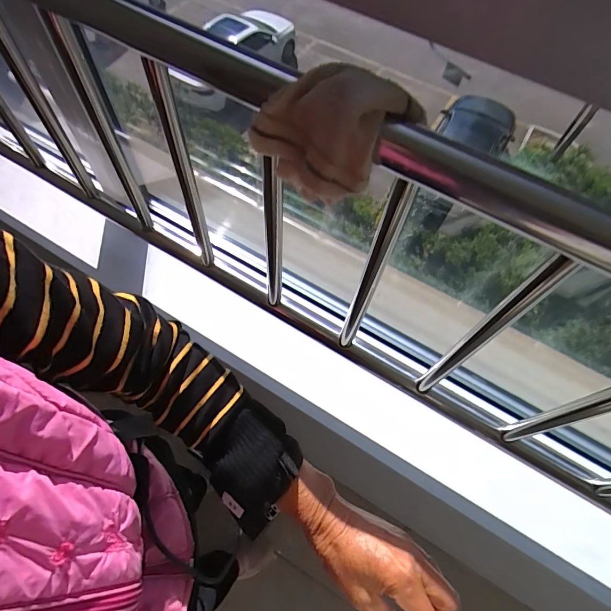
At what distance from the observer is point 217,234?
787 mm

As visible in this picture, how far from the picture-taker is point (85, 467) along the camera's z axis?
22.5 cm

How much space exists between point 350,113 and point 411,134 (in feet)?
0.153

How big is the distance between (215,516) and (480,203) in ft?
3.881

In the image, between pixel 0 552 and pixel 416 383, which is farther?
pixel 416 383

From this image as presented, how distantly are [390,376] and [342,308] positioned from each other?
0.179m

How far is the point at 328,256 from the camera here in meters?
0.724

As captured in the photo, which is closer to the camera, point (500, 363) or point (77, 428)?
point (77, 428)

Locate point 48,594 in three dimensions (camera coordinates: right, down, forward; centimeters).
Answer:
(-12.5, 14.1, 18.7)

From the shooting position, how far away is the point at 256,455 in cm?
31.4

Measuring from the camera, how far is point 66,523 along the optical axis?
0.200 metres

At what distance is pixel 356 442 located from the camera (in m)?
0.643

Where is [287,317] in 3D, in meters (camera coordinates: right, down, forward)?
(-0.028, 0.019, 0.622)

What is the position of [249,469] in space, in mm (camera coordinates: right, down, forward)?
(-44, 130, 310)

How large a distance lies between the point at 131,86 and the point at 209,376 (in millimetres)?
588

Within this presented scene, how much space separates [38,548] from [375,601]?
0.249 metres

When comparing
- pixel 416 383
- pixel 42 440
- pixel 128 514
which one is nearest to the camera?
pixel 42 440

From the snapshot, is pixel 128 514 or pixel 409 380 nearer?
pixel 128 514

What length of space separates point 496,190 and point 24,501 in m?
0.327

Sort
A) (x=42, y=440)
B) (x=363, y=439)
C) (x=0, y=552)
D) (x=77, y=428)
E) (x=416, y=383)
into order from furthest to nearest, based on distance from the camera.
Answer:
(x=363, y=439), (x=416, y=383), (x=77, y=428), (x=42, y=440), (x=0, y=552)

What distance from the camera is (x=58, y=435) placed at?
207 millimetres

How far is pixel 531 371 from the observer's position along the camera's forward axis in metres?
0.650

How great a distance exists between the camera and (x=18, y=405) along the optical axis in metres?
0.187
